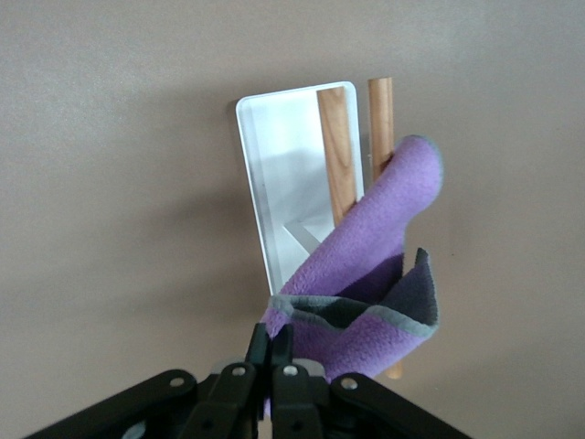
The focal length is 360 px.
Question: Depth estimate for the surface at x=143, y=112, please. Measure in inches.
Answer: I'd estimate 10.8 inches.

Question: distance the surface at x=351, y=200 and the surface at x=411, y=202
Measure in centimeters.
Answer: I'd say 3.4 centimeters.

